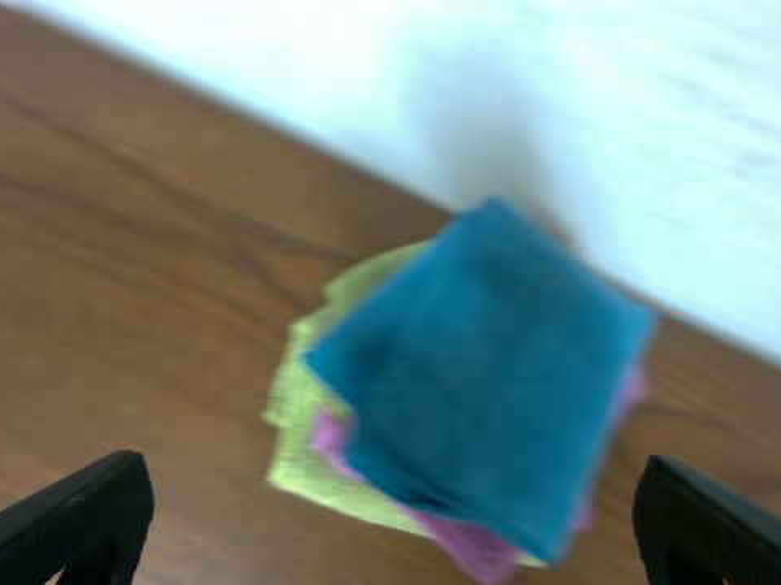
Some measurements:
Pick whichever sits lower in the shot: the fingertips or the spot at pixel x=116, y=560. In the shot, the spot at pixel x=116, y=560 appears lower than the fingertips.
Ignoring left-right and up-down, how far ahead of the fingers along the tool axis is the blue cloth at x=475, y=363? Around 0.144 meters forward.
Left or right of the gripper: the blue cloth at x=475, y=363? I'm going with right.
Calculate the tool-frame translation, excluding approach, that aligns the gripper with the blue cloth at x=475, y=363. Go 0.043 meters right and 0.070 meters down.
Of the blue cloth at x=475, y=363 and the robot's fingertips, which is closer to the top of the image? The blue cloth at x=475, y=363 is nearer the top of the image than the robot's fingertips.
